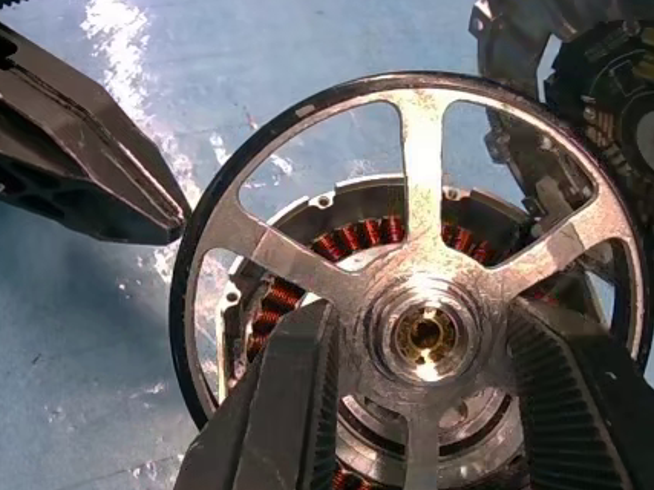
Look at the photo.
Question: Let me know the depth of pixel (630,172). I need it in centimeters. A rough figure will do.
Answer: 12 cm

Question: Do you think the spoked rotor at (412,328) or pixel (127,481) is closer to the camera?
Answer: the spoked rotor at (412,328)

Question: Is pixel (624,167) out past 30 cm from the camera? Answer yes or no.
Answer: no

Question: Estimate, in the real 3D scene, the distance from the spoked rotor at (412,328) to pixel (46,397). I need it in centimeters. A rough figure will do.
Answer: 10 cm

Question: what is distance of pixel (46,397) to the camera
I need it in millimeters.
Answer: 155 mm

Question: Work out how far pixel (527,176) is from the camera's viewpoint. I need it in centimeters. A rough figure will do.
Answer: 13 cm

